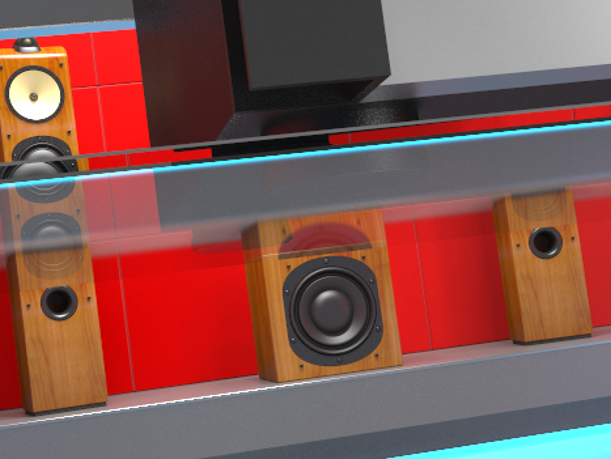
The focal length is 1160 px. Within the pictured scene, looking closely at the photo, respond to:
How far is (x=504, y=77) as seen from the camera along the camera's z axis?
0.33 m

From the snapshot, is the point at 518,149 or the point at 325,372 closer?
the point at 518,149

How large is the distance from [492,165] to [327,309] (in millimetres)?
2865

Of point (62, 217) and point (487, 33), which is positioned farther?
point (62, 217)

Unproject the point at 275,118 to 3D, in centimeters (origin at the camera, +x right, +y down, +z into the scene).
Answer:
(-1, -3, 35)

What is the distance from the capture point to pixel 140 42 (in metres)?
0.64

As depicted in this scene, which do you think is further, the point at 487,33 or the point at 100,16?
the point at 100,16

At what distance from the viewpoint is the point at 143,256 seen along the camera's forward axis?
589 mm

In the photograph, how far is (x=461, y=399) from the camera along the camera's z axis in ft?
10.1

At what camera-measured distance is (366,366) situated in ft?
10.6

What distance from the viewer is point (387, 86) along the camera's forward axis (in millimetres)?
324

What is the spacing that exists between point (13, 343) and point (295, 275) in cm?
102

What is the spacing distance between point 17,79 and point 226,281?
100cm

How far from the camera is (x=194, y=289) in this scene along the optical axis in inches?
149

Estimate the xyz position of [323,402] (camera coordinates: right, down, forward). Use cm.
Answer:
(5, 45, 302)

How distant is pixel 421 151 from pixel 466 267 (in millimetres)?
3689

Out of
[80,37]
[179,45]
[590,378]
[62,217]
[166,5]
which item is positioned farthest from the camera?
[80,37]

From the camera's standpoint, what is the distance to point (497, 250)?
3681 mm

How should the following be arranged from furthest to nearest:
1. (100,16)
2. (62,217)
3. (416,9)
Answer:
(100,16), (62,217), (416,9)

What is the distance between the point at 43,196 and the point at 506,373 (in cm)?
291

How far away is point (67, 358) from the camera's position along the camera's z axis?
3.14 m

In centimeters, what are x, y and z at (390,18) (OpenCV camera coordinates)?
(2, -6, 32)

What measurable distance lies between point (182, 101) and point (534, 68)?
0.18 meters
